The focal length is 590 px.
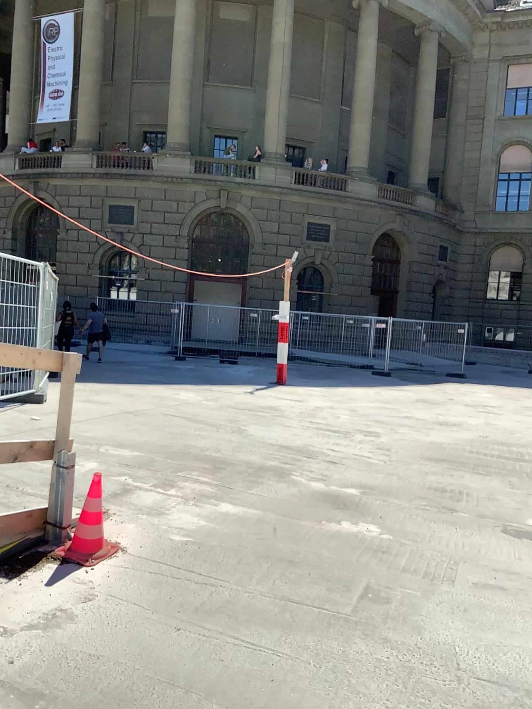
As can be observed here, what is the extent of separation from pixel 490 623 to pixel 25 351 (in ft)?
9.30

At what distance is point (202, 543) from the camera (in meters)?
3.65

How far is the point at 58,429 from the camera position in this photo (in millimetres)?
3547

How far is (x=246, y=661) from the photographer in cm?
252

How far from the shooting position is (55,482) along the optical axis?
355cm

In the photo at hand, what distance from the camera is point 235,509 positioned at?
4156mm

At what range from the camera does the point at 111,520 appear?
3877 mm

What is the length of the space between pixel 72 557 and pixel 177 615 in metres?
0.82

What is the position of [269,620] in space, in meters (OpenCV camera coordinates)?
(0.01, 1.28, 2.83)

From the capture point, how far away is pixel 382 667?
253 centimetres

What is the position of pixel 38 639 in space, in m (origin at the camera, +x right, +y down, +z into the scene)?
(-1.00, 1.26, 2.59)

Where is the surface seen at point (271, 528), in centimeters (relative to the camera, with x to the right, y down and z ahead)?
(3, 116, 388)

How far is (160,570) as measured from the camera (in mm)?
3277

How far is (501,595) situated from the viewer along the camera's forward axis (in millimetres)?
3215

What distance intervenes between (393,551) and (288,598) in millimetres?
897
